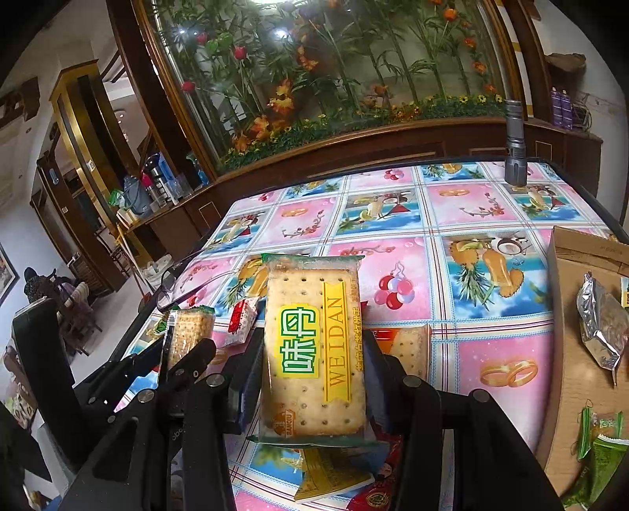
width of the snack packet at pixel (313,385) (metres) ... 0.043
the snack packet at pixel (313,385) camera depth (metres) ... 0.093
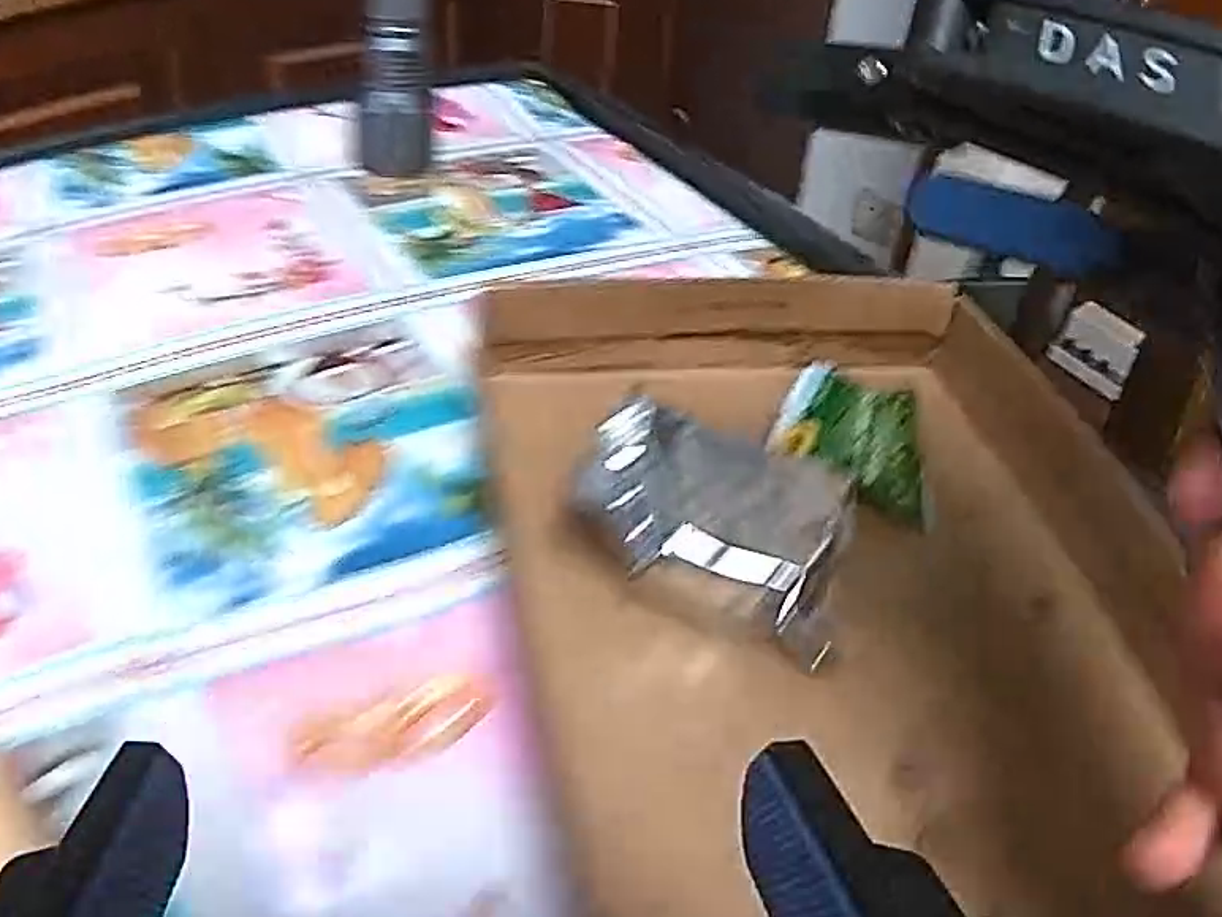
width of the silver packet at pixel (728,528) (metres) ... 0.078
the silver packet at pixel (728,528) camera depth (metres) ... 0.261
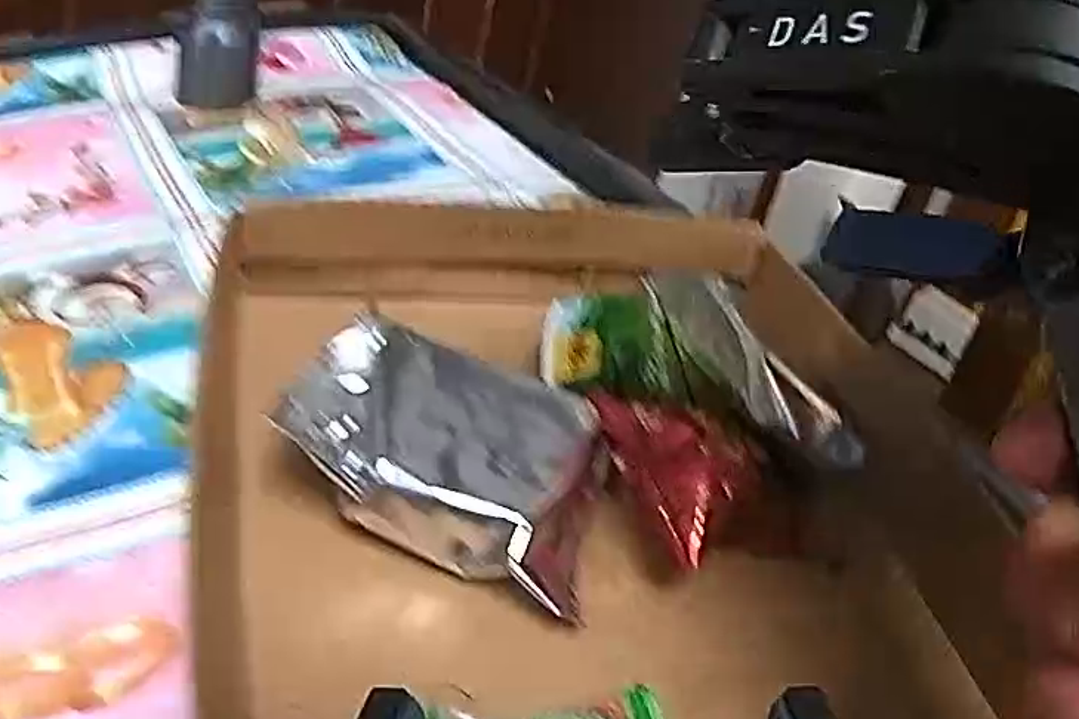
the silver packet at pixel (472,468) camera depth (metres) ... 0.219
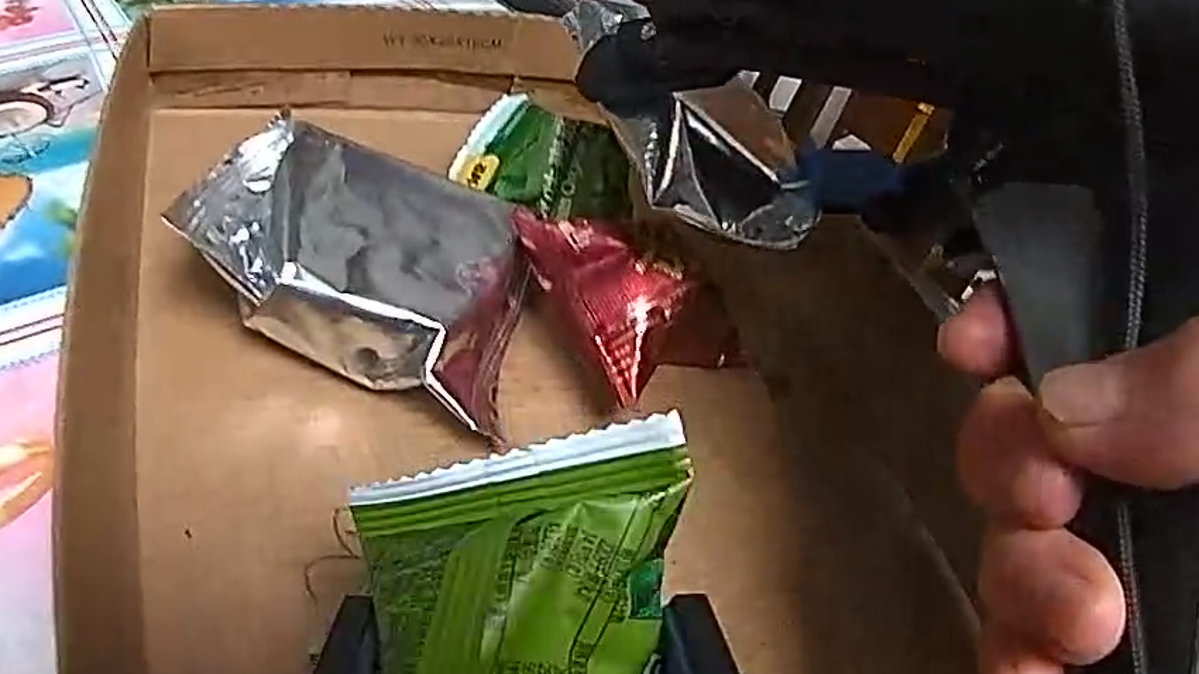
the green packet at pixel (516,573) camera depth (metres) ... 0.107
